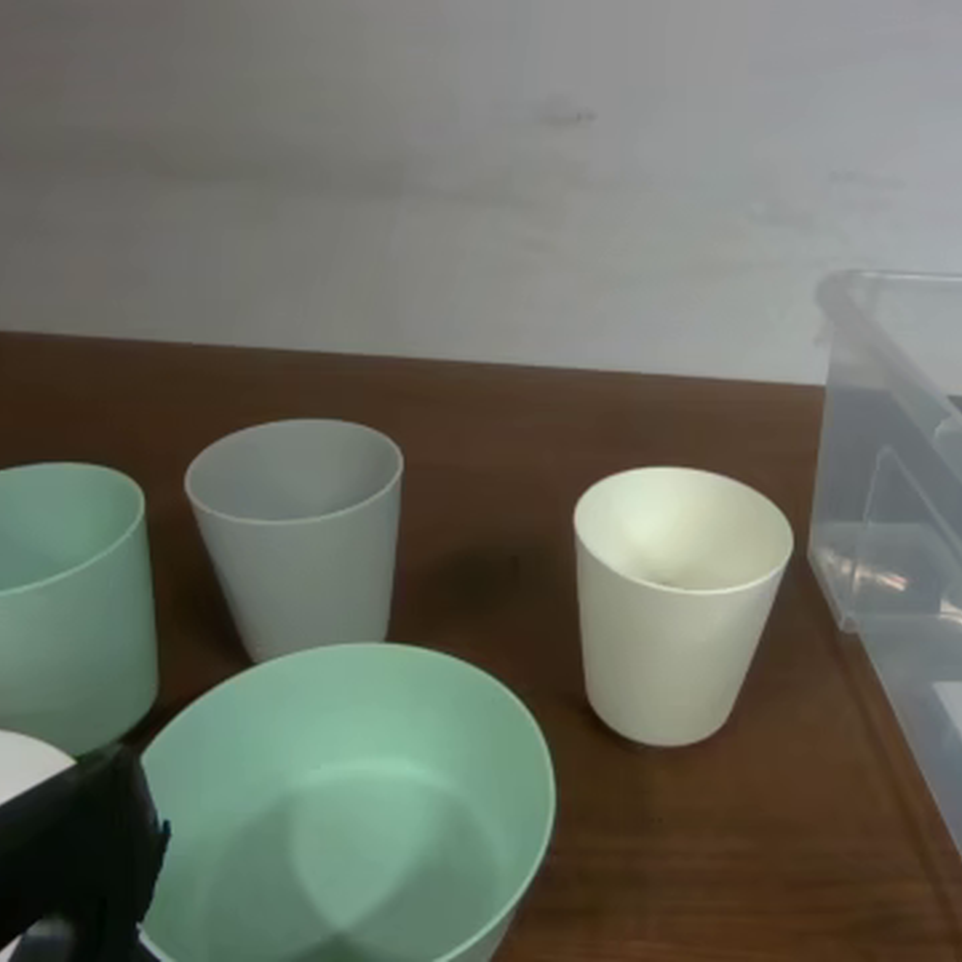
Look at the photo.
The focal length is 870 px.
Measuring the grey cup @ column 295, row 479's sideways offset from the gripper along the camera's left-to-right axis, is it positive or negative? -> negative
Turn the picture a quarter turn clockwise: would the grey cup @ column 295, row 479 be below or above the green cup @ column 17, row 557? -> below
